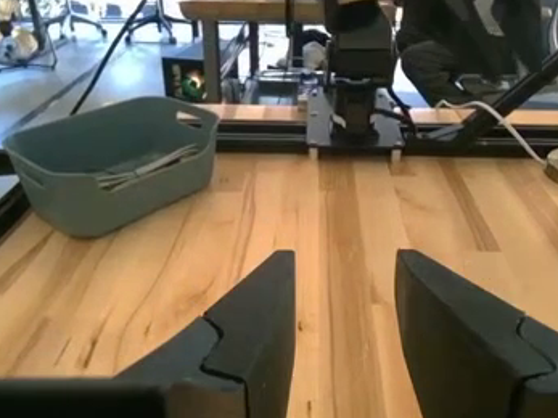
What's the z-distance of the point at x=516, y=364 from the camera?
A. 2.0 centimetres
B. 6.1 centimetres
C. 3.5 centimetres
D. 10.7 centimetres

B.

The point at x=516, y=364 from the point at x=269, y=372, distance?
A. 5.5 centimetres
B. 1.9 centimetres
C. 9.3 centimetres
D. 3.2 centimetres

D.

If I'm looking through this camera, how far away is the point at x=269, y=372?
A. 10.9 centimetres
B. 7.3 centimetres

B.

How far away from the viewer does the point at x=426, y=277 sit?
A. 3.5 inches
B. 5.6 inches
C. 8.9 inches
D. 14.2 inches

A.

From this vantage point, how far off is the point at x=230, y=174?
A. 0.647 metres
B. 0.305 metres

A.

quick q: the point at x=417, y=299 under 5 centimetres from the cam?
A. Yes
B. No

B.

